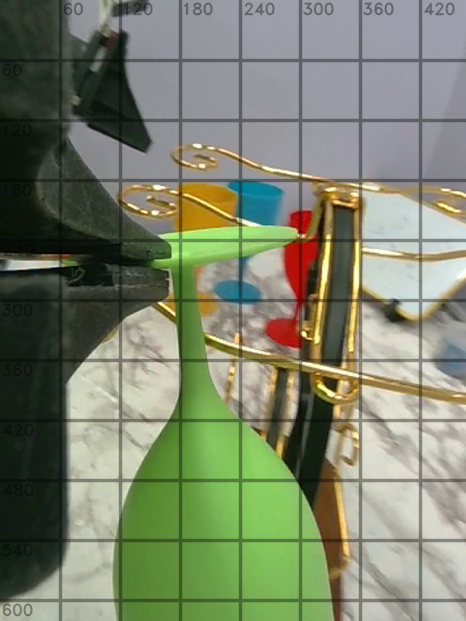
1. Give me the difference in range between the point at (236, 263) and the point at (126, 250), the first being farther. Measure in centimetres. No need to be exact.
It's 78 cm farther away.
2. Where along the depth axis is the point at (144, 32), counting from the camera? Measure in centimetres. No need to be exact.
81 cm, roughly.
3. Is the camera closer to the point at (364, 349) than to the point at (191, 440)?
no
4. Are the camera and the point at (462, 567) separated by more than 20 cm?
yes
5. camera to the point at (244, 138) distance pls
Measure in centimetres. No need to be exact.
It's 92 cm away.
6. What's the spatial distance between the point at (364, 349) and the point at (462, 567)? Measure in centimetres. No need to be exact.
The distance is about 32 cm.
